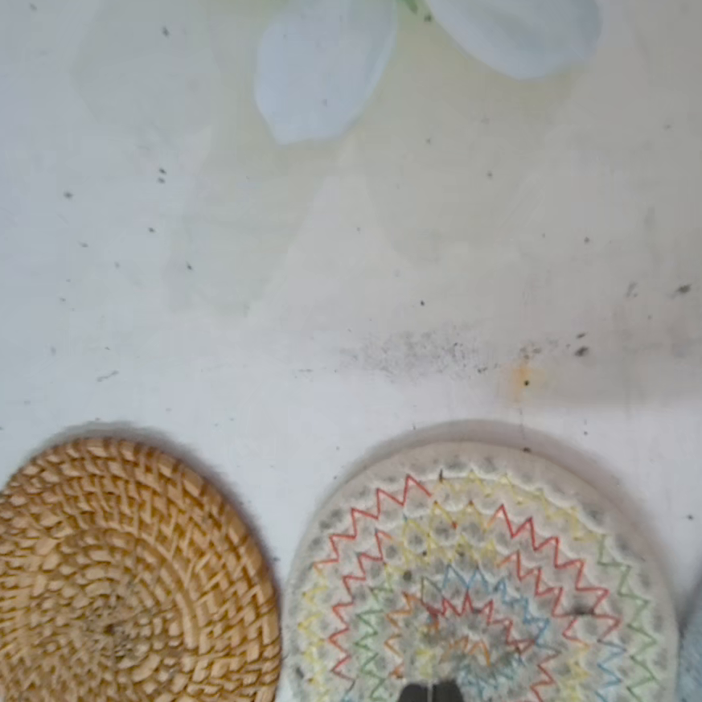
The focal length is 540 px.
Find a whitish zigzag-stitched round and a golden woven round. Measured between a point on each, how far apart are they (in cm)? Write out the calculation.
Whitish zigzag-stitched round: at (471, 571), depth ≈ 14.2 cm
Golden woven round: at (123, 594), depth ≈ 16.4 cm
Offset in the image plane ≈ 10.4 cm
Depth offset = 16.4 - 14.2 = 2.2 cm
Distance = √(offset in the image plane² + depth offset²) = √(10.4² + 2.2²) = 10.6 cm
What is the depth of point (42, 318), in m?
0.164
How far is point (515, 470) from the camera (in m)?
0.138
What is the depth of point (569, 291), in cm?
13.5
